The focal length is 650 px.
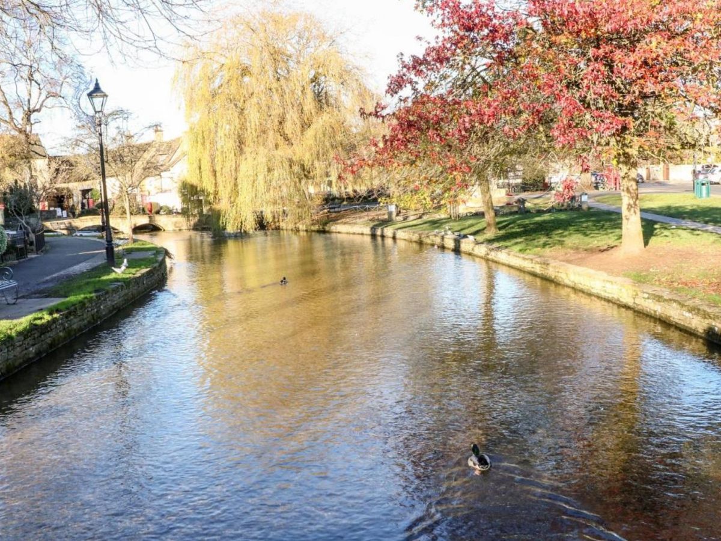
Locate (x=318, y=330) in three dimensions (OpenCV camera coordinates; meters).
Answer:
(-0.90, 1.29, 14.01)

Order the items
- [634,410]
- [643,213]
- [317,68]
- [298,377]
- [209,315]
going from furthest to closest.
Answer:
1. [317,68]
2. [643,213]
3. [209,315]
4. [298,377]
5. [634,410]

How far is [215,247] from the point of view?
118 feet

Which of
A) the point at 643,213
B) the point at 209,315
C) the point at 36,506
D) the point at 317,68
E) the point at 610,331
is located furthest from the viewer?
the point at 317,68

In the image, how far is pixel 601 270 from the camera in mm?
16675

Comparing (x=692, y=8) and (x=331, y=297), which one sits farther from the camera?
(x=331, y=297)

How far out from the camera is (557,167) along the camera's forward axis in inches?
699

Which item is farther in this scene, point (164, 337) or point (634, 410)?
point (164, 337)

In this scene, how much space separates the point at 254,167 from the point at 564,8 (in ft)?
83.9

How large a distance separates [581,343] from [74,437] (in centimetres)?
857

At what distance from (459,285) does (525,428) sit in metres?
10.7

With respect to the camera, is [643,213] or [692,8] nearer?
[692,8]

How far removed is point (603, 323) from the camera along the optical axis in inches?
526

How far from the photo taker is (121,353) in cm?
1288

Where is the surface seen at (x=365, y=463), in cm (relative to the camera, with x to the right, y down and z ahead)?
(5, 220, 743)

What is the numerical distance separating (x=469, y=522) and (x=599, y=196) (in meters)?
39.2

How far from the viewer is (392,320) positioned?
48.0 ft

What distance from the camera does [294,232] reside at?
42.9 metres

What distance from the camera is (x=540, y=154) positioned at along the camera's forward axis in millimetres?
19054

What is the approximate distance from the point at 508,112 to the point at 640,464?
10.4 metres

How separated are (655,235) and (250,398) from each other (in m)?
15.1

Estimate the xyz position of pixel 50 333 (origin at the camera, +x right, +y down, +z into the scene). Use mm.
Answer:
(-6137, 1253, 12812)

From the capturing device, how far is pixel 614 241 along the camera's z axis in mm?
20574
